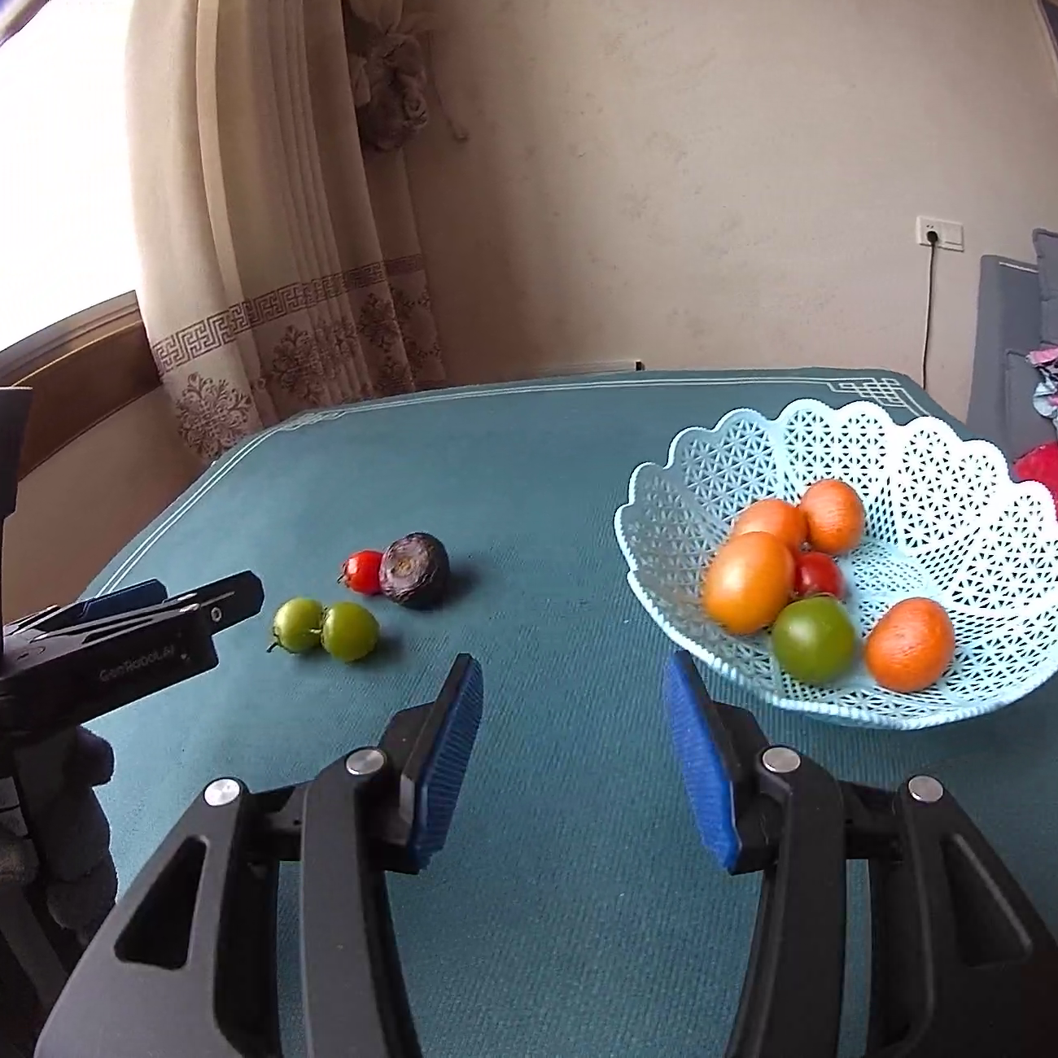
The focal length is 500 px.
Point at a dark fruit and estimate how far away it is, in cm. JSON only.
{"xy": [417, 567], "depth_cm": 25.9}
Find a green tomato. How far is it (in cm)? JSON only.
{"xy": [349, 633], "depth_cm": 22.7}
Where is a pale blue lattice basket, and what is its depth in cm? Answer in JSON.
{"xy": [968, 538], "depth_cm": 20.5}
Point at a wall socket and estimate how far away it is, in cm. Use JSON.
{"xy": [950, 233], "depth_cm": 97.4}
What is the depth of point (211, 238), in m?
0.484
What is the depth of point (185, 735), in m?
0.198
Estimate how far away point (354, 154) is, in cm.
80.1
